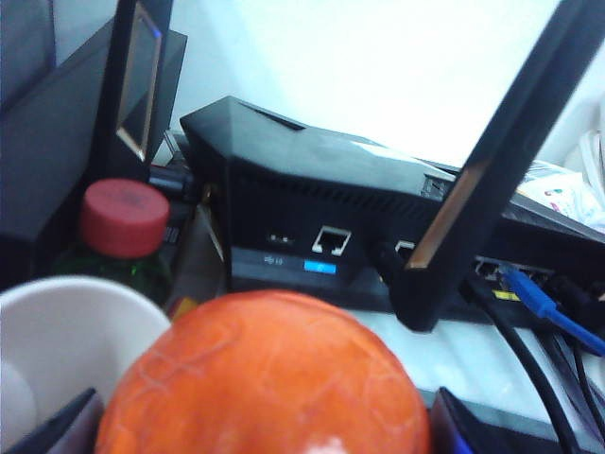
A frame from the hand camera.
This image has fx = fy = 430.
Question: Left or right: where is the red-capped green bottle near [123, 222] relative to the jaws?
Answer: Left.

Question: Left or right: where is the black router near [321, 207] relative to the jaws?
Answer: Right.

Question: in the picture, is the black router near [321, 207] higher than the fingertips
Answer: Yes.

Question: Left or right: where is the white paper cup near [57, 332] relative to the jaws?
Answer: Left.

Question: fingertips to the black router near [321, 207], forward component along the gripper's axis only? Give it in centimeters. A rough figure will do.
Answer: 10 cm.

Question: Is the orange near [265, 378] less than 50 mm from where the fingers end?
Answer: Yes.

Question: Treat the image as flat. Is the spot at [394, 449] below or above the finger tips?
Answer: Below.

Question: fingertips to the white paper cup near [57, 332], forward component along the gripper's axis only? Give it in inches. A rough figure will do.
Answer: 1 in.

